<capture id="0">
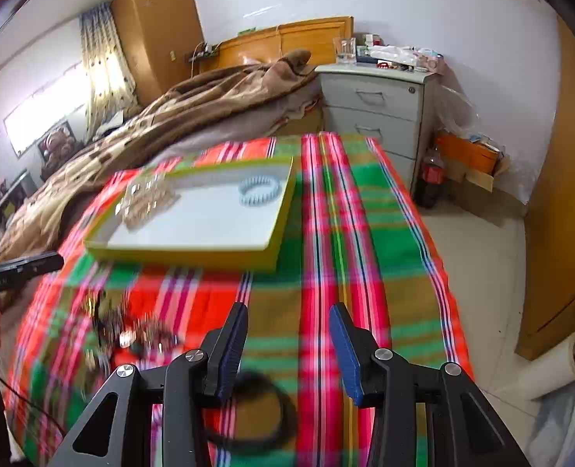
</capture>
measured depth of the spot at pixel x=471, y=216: 87 centimetres.
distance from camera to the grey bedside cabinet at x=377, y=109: 72 centimetres.
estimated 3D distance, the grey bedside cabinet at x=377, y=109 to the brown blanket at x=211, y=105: 56 centimetres.
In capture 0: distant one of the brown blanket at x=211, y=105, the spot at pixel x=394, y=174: The brown blanket at x=211, y=105.
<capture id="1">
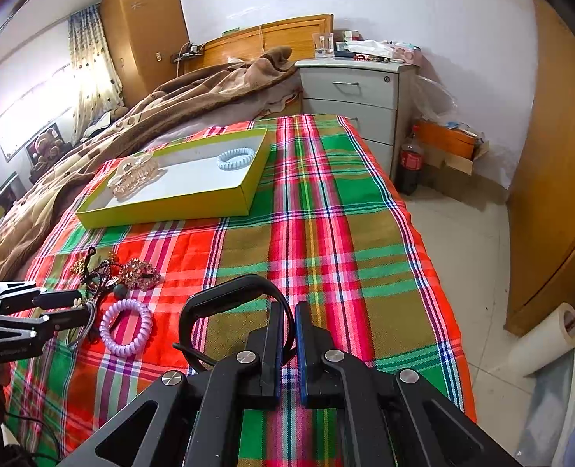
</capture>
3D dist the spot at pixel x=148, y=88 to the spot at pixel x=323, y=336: 227 centimetres.
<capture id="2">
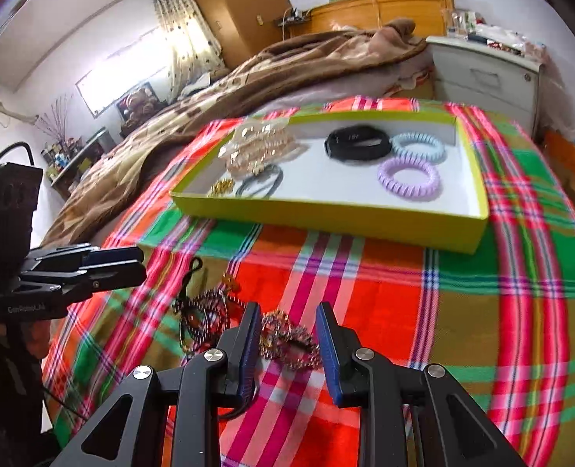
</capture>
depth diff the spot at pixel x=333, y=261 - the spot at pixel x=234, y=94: -40 centimetres.
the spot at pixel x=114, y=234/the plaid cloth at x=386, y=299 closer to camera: The plaid cloth at x=386, y=299.
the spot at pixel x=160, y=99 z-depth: 192 centimetres.
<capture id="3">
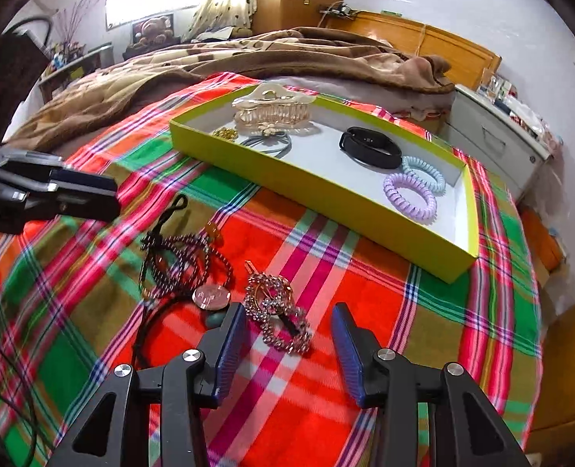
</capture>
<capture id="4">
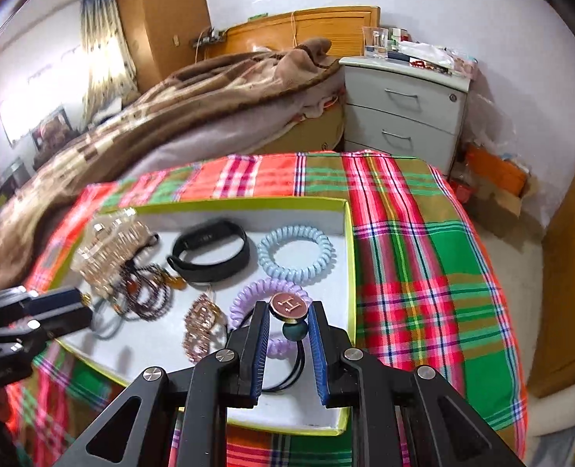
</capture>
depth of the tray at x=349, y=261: 14 centimetres.
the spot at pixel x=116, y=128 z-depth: 76 centimetres.
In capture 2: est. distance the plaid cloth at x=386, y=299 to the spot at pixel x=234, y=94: 63 centimetres.
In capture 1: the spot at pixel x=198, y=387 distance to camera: 6 centimetres.
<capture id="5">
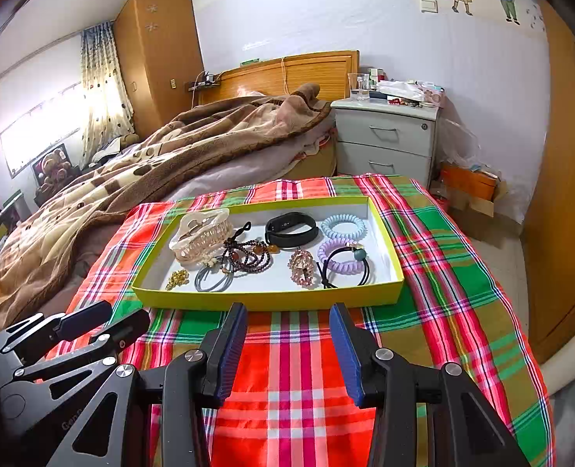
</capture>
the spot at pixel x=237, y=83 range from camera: 151 centimetres.
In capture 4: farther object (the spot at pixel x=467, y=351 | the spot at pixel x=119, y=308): The spot at pixel x=119, y=308.
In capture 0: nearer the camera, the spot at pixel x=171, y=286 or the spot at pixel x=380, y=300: The spot at pixel x=380, y=300.
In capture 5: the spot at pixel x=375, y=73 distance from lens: 99 centimetres.
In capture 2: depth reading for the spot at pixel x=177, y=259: 21 centimetres.
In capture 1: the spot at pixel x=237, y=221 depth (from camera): 23 centimetres.
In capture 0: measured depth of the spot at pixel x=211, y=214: 28 centimetres.
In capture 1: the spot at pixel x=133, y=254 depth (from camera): 21 centimetres.
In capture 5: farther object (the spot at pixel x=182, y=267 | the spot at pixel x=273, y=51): The spot at pixel x=273, y=51.
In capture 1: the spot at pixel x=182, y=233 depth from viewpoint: 22 centimetres.
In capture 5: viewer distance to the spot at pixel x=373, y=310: 21 centimetres.
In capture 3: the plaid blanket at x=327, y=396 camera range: 10 centimetres.
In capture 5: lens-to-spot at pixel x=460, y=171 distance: 83 centimetres.
